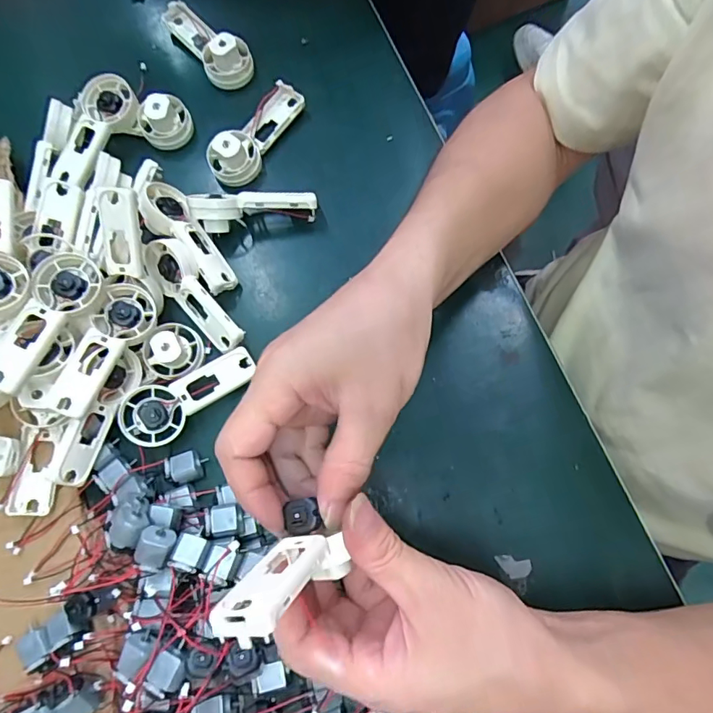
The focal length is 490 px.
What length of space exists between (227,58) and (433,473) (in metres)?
0.366

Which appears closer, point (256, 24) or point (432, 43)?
point (256, 24)

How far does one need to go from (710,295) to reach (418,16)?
0.546 m

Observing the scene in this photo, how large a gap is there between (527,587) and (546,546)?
0.029m

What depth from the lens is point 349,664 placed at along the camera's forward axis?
0.649ft

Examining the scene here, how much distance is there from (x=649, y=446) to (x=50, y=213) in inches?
17.24

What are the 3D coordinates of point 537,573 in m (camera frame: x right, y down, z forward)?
(0.117, 0.141, 0.303)

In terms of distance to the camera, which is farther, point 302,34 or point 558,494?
point 302,34

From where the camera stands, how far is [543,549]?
1.007 ft

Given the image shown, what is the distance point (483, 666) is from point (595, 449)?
184 mm

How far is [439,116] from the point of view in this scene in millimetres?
828

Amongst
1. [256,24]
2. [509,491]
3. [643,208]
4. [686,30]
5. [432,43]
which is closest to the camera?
[686,30]

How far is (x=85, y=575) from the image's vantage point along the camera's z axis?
0.285 meters

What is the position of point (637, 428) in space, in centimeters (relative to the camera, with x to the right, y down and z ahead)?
(18.8, 4.9, 31.6)

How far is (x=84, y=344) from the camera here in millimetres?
312

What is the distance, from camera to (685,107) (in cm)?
25.6

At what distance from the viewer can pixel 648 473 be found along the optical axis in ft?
1.088

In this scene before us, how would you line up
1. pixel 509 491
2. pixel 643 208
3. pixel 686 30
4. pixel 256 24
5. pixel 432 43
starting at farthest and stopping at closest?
1. pixel 432 43
2. pixel 256 24
3. pixel 509 491
4. pixel 643 208
5. pixel 686 30

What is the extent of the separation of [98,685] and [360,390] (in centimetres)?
24.1

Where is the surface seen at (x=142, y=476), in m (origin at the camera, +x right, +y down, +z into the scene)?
(-0.142, 0.081, 0.323)

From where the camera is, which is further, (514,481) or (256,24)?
(256,24)

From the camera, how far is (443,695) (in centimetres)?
19.0

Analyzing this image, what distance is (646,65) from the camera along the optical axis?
0.862 feet
